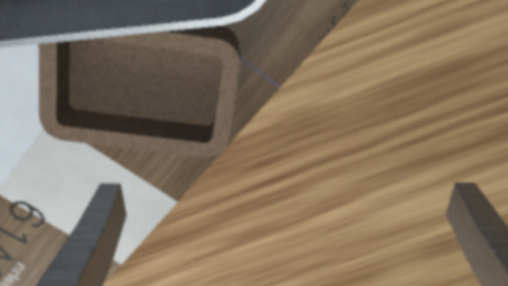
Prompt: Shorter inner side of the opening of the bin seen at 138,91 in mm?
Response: 36

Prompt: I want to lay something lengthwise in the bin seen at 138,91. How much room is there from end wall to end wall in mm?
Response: 60

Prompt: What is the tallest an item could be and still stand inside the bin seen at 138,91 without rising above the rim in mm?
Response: 16

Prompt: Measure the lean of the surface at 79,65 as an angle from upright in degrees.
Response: 90

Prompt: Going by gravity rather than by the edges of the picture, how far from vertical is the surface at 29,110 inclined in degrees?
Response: 90

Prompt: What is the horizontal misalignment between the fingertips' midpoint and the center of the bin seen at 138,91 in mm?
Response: 54

